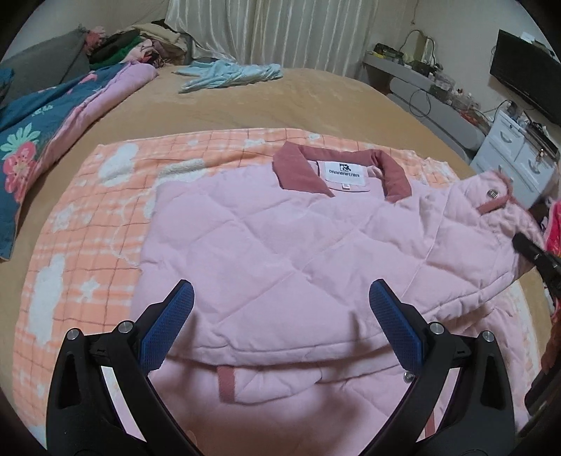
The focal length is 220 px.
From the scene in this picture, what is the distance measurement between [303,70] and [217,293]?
1.430 meters

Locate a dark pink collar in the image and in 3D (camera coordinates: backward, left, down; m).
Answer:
(351,156), at (-0.371, -0.132, -0.123)

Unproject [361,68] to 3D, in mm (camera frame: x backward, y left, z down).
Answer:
(-2036, -1016, -1916)

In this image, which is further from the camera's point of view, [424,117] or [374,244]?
[424,117]

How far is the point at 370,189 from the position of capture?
1.087 ft

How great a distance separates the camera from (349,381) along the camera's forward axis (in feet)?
0.485

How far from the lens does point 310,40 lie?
1742mm

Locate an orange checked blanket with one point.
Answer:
(88, 228)

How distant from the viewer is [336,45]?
5.882 ft

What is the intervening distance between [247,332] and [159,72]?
1468 millimetres

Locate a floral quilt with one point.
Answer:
(35, 140)

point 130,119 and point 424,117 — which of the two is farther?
point 424,117

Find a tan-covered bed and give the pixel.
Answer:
(245, 105)

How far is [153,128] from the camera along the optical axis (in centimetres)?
44.6

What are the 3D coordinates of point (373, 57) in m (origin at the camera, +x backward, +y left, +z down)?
(-1.799, -1.096, -1.942)

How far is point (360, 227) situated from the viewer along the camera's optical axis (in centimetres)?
20.2

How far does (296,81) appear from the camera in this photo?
878 millimetres

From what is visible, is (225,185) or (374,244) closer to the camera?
(374,244)

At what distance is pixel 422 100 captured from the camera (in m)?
1.305

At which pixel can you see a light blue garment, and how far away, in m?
[231, 74], 0.726 m

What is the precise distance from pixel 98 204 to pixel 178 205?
0.703 ft

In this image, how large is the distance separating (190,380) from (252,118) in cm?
54.4

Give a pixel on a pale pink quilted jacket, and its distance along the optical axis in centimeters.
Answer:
(281, 239), 18.9 centimeters
